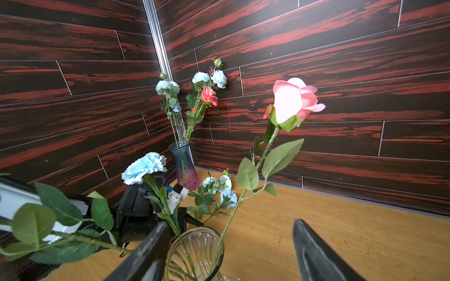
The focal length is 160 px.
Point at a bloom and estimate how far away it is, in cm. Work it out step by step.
Position in the image: (219, 78)
Opposite edges: (214, 72), (225, 84)
Apparent size = sqrt((225 - 214)^2 + (84 - 72)^2) = 16 px
Actual size: about 6.7 cm
Depth = focal length * actual size / apparent size = 160 * 6.7 / 16 = 67.0 cm
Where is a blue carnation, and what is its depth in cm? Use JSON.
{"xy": [200, 76], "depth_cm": 63.5}
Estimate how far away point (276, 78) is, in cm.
57.8
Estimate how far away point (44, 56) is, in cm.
52.3
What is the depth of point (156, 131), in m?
0.870
